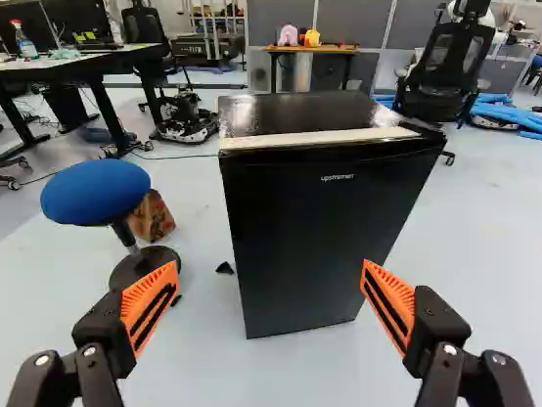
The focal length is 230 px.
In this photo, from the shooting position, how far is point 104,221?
0.687 metres

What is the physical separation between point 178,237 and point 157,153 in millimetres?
1204

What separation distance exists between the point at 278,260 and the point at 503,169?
2.404 meters

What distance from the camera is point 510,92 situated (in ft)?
9.674

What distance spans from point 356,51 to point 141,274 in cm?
292.8

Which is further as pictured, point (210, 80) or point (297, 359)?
point (210, 80)

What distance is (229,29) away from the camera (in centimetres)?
548.5

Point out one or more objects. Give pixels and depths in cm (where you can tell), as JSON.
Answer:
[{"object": "white-topped desk", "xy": [63, 65], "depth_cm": 127.2}, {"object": "pale blue floor", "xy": [200, 383], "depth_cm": 78.1}, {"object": "orange-brown wooden-topped table", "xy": [337, 48], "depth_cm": 258.4}, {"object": "round blue-topped stool", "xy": [97, 192], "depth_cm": 67.5}, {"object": "mottled brown block", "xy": [151, 216], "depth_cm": 121.7}, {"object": "black mesh office chair", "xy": [449, 60]}]

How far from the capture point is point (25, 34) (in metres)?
1.500

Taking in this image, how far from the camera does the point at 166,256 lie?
1.104m

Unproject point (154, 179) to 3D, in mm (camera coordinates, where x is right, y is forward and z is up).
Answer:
(-921, 1840, 186)

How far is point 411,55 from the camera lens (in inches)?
114.80

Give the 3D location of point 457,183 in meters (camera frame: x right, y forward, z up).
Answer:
(1.429, 1.808, 0.151)

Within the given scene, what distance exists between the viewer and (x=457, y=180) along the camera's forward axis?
183.1cm

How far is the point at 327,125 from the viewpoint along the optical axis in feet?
1.762

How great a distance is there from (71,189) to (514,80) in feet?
14.473

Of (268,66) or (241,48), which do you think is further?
(241,48)

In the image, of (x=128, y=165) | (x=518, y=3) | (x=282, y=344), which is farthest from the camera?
(x=518, y=3)
